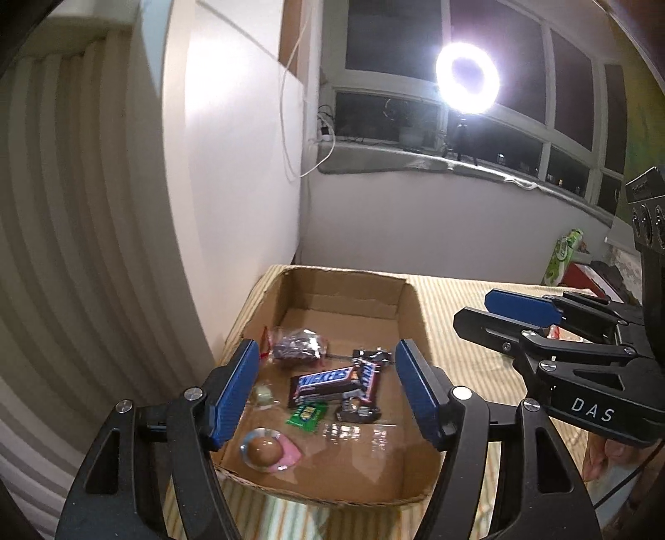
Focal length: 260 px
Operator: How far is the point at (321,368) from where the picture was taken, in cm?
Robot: 25.8 cm
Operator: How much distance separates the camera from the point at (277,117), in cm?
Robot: 42.0 cm
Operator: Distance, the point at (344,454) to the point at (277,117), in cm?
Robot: 52.9 cm
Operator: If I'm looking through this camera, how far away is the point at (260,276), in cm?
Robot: 44.1 cm
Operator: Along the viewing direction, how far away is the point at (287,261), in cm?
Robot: 67.7 cm
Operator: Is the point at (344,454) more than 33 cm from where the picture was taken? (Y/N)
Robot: N
